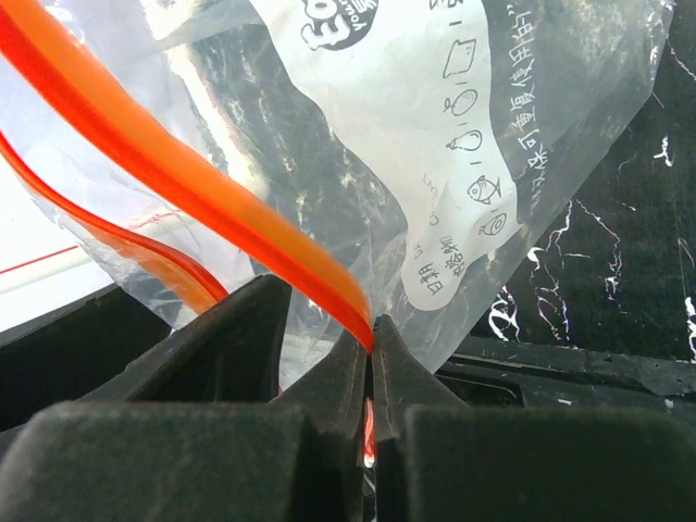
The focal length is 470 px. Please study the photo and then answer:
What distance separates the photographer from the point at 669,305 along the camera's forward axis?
27.1 cm

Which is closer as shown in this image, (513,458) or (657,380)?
(513,458)

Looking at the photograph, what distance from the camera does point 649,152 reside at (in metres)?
0.248

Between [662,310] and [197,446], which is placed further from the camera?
[662,310]

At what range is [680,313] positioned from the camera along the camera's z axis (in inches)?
10.56

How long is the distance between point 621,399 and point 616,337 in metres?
0.052

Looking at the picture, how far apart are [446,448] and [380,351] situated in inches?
3.15

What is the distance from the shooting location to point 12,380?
0.155 meters

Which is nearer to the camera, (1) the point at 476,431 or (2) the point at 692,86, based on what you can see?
(1) the point at 476,431

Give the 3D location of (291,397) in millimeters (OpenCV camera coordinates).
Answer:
(-10, 24, 85)

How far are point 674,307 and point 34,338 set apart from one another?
1.044 ft

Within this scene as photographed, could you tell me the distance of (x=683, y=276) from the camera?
25.9 cm

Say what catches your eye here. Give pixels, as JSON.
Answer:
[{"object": "red-orange zipper", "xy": [187, 175]}]

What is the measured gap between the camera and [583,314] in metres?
0.315

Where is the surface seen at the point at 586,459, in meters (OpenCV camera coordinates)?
(0.016, 0.013, 0.030)

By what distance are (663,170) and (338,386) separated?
9.72 inches

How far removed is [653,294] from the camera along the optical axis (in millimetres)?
276

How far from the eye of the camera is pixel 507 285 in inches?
13.81
